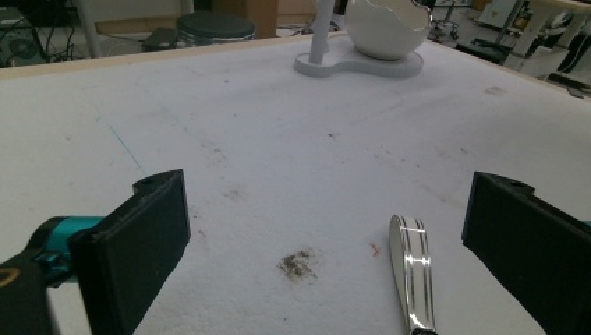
What's the depth of the spot at column 565, row 271 in this frame? Say it as you would aloud. Six centimetres
What's the depth of the polished metal tag located at column 410, row 279 in this frame? Say it as you would aloud. Seventeen centimetres
What's the depth of the spot at column 305, row 254 in this frame? Say it as you would aloud. Nineteen centimetres
What's the depth of the spot at column 186, row 176 in this frame? Say it as you would aloud. Twenty-three centimetres
What's the depth of the spot at column 353, row 155 in this frame? Say it as you would aloud. Twenty-nine centimetres
What's the depth of the spot at column 177, row 275 in this frame? Say it as you would aloud. Seventeen centimetres
